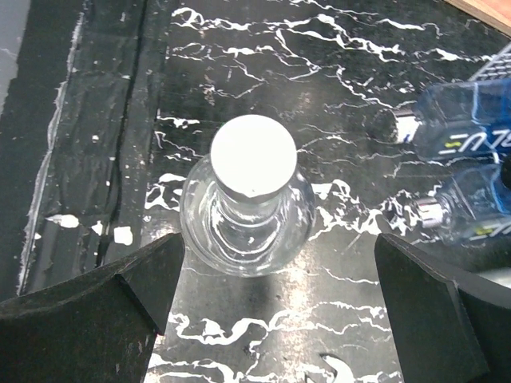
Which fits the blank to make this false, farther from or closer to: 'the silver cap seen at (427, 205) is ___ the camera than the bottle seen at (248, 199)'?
Closer to.
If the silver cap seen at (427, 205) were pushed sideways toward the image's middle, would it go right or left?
Left.
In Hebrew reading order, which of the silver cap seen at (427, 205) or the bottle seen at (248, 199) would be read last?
The bottle.
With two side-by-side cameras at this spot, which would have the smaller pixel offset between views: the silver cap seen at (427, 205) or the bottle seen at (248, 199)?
The silver cap.
